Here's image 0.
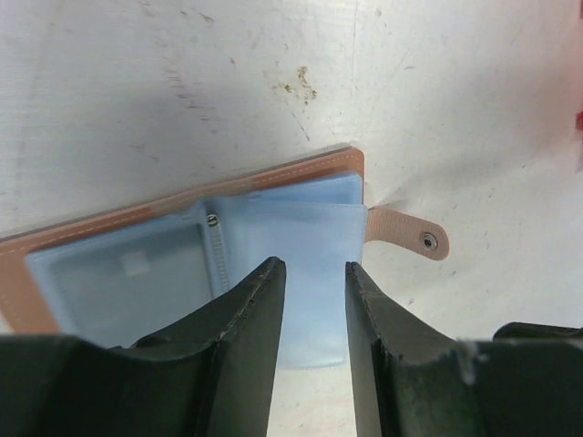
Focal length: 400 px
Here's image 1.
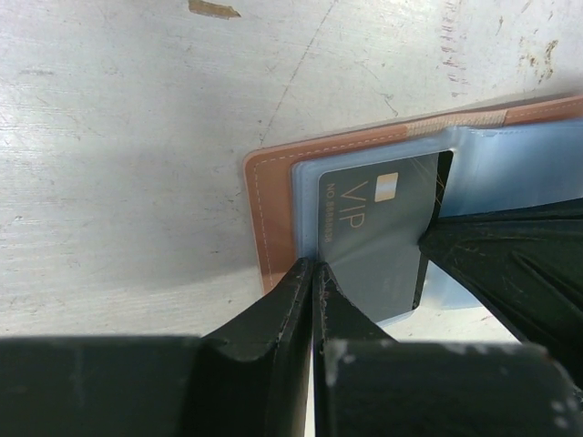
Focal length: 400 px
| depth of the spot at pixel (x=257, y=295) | 163 mm |
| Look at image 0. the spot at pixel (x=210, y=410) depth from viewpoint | 61 mm |
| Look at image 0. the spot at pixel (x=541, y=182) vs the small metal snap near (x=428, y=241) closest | the small metal snap near (x=428, y=241) |
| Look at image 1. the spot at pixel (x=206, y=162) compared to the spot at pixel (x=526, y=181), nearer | the spot at pixel (x=206, y=162) |
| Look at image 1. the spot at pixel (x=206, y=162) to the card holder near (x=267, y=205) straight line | 25 mm |
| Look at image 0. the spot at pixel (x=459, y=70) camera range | 207 mm |
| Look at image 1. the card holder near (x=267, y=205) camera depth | 137 mm |
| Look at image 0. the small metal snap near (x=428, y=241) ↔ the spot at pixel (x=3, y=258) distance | 183 mm |
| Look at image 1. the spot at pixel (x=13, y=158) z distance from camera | 106 mm |
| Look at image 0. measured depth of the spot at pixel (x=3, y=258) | 147 mm |
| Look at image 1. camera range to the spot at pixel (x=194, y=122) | 115 mm |
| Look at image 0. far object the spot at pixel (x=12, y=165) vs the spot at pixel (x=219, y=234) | the spot at pixel (x=219, y=234) |
